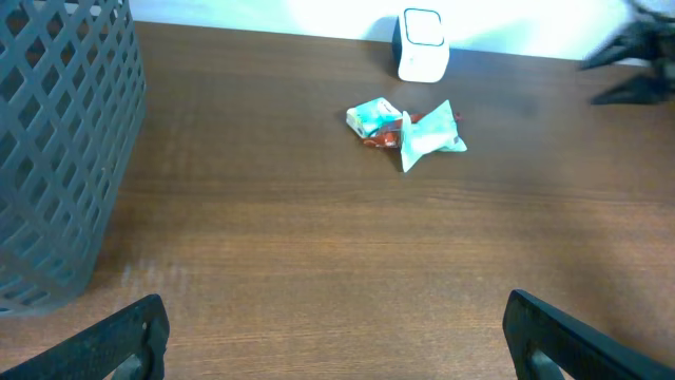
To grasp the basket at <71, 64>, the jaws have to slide left.
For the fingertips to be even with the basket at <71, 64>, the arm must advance 223 millimeters.
